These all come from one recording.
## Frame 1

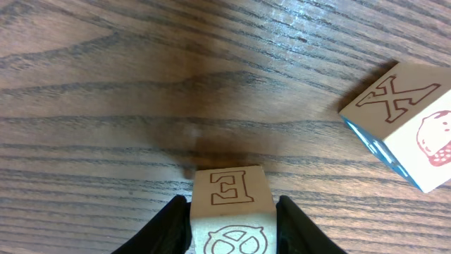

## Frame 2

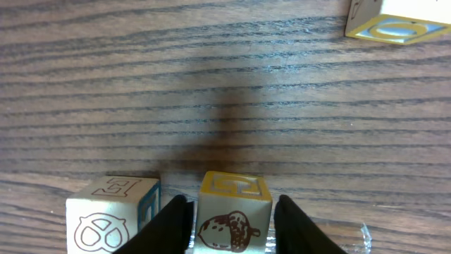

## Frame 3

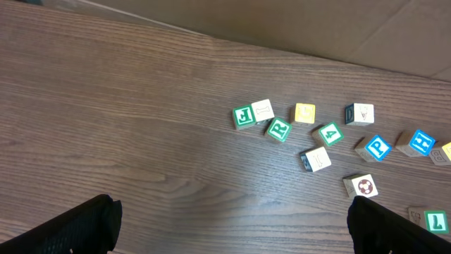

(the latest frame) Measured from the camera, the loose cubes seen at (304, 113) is 35.5cm away.
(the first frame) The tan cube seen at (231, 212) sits 8.0cm from the camera.
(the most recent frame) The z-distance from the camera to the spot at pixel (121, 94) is 39.7cm.
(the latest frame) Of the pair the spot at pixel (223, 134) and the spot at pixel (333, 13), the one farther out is the spot at pixel (223, 134).
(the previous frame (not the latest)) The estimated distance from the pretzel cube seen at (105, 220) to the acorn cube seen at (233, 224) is 5.3cm.
